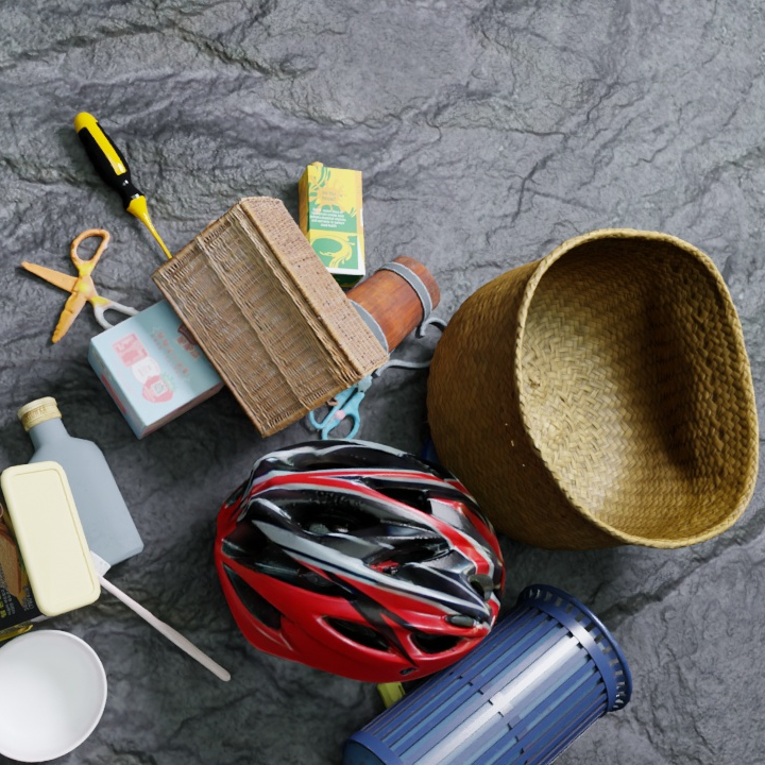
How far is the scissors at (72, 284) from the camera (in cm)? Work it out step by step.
Edge pixels: (74, 238), (110, 327)
True size across the line of sight ≈ 9.2 cm
Apparent size = sqrt((110 - 74)^2 + (327 - 238)^2) = 96 px
Focal length ≈ 970 px
Depth = focal length * true size / apparent size = 970 * 9.2 / 96 = 93.0 cm
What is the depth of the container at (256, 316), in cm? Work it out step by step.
Edge pixels: (207, 225), (328, 400)
True size across the line of sight ≈ 19.2 cm
Apparent size = sqrt((328 - 207)^2 + (400 - 225)^2) = 213 px
Depth = focal length * true size / apparent size = 970 * 19.2 / 213 = 87.4 cm
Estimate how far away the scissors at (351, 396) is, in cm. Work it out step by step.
Edge pixels: (305, 421), (386, 368)
True size across the line of sight ≈ 10.0 cm
Apparent size = sqrt((386 - 305)^2 + (421 - 368)^2) = 97 px
Depth = focal length * true size / apparent size = 970 * 10.0 / 97 = 100.0 cm
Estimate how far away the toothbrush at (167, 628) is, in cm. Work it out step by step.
Edge pixels: (91, 559), (227, 681)
True size across the line of sight ≈ 16.1 cm
Apparent size = sqrt((227 - 91)^2 + (681 - 559)^2) = 183 px
Depth = focal length * true size / apparent size = 970 * 16.1 / 183 = 85.3 cm
